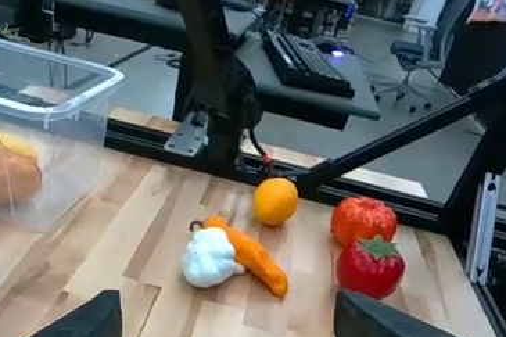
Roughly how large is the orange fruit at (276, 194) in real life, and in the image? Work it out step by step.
Actual size ≈ 6.1 cm
Opposite edges: (276, 178), (276, 225)
Apparent size = 225 − 178 = 47 px
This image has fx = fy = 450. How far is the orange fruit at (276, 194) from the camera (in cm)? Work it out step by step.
Distance = focal length × actual size / apparent size = 450 × 6.1 / 47 = 58.4 cm
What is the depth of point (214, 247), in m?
0.448
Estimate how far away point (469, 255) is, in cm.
59.0
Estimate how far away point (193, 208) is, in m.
0.599
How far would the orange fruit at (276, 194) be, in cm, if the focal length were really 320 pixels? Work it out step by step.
Distance = focal length × actual size / apparent size = 320 × 6.1 / 47 = 41.5 cm
